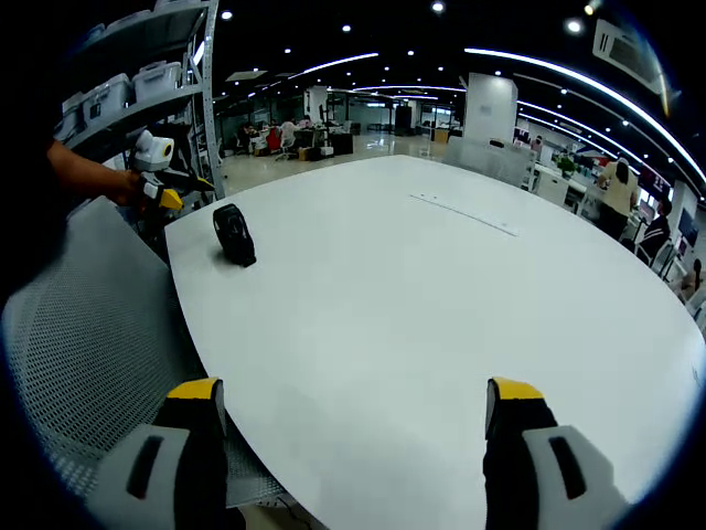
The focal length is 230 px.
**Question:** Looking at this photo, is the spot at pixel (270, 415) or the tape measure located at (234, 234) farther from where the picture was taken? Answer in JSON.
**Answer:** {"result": "tape measure located at (234, 234)"}

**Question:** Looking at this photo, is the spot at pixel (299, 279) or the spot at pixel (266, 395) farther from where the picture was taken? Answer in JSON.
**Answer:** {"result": "spot at pixel (299, 279)"}

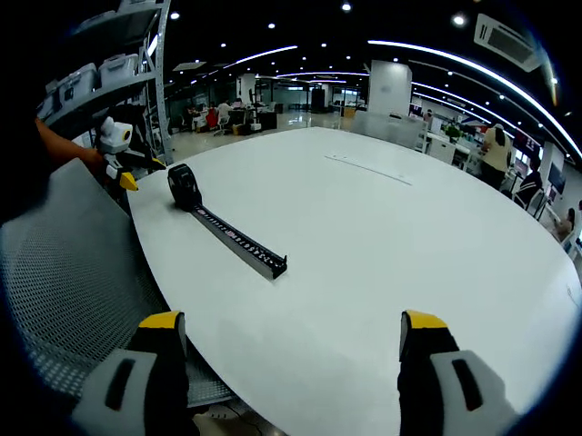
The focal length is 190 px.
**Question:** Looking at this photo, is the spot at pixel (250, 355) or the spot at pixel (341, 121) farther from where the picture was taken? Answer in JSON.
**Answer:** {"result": "spot at pixel (341, 121)"}

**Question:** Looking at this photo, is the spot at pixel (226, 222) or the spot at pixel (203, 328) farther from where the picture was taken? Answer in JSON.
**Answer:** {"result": "spot at pixel (226, 222)"}

